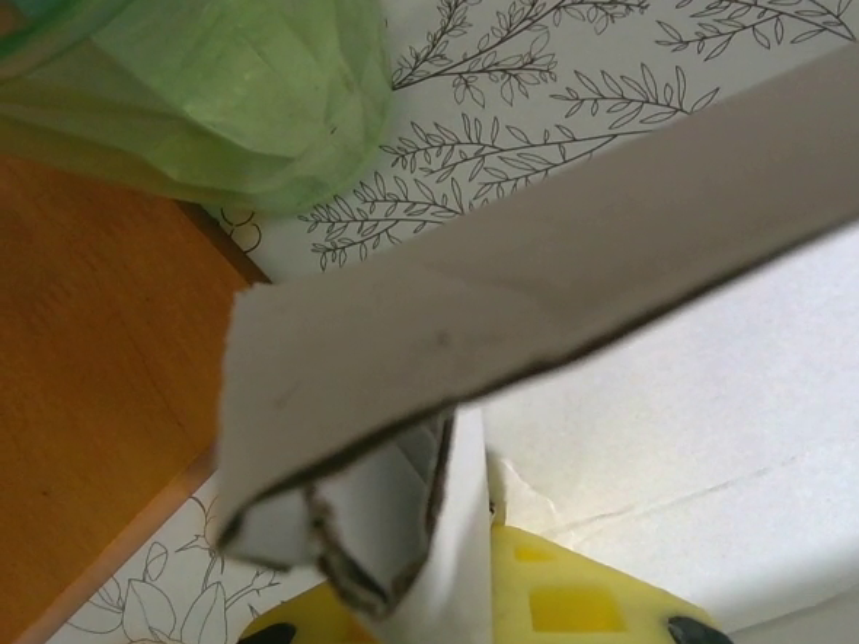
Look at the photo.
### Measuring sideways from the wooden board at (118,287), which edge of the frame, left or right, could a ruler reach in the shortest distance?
left

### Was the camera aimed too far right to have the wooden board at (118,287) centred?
yes

